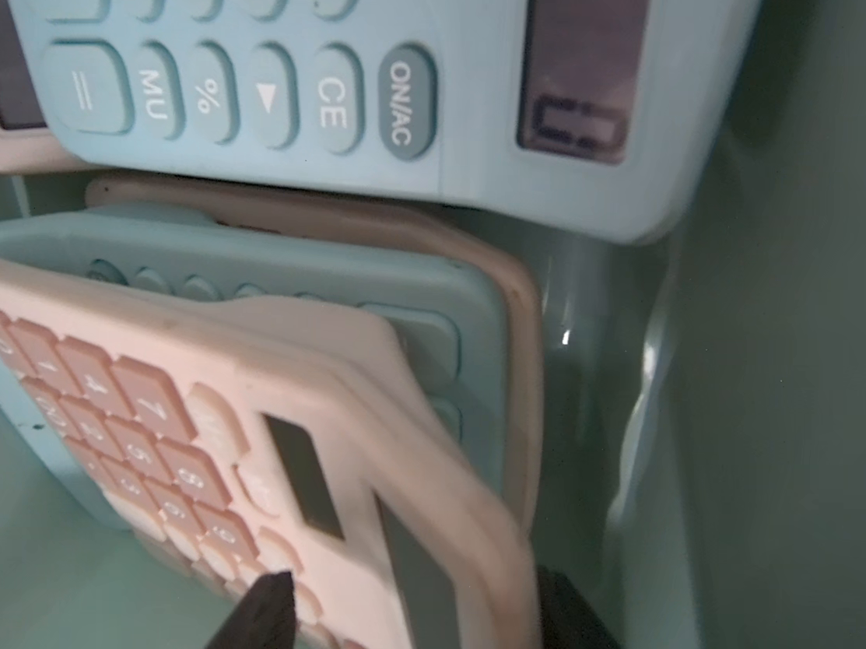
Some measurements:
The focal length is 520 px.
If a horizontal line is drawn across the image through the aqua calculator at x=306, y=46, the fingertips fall below it.
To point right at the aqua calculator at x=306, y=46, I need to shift 2.0 cm left and 8.4 cm up.
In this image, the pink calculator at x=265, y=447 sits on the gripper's left.
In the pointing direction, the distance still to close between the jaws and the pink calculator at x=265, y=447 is 0.6 cm.
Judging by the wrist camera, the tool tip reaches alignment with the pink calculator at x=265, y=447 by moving up.
